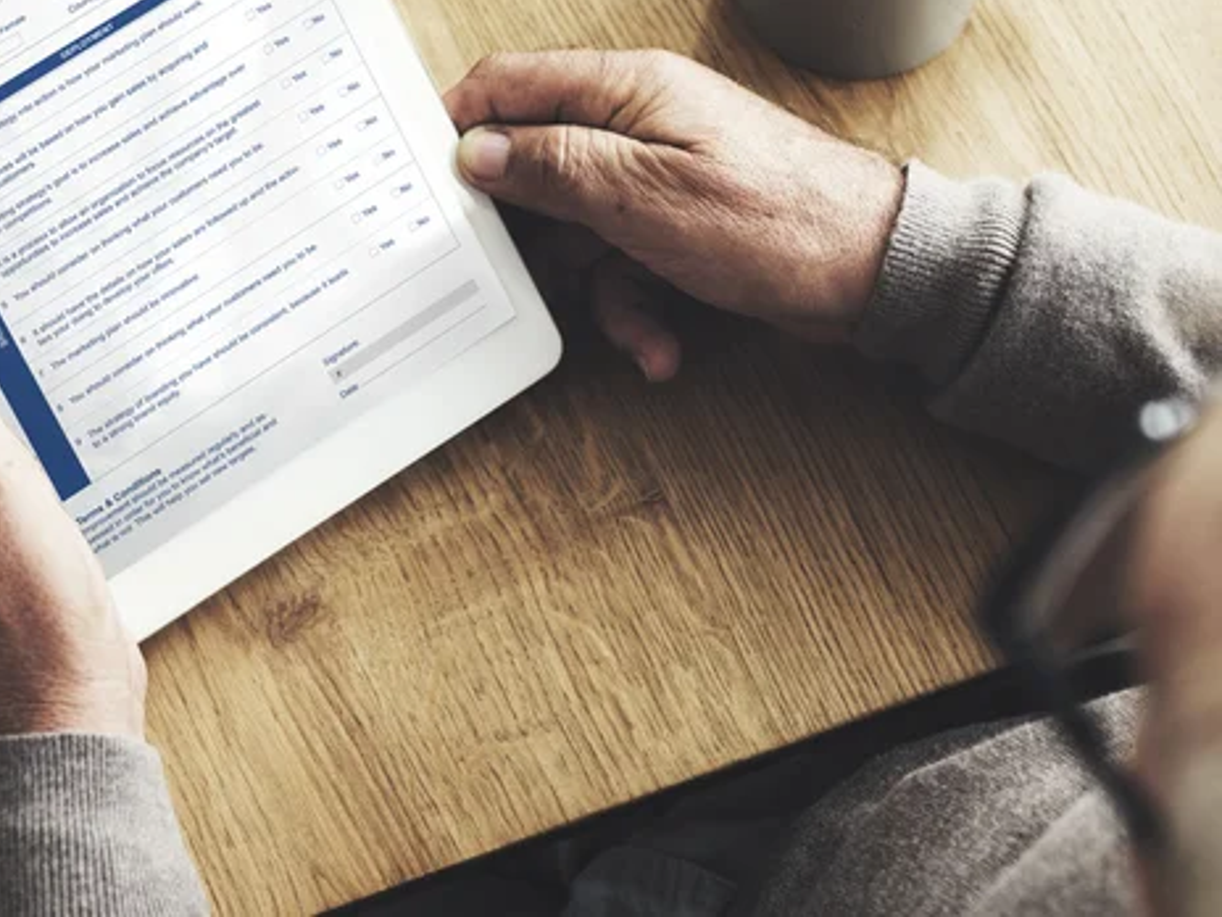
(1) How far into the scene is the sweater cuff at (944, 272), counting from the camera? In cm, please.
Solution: Maybe 70.1 cm.
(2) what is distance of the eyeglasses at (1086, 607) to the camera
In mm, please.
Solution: Estimated at 590 mm.
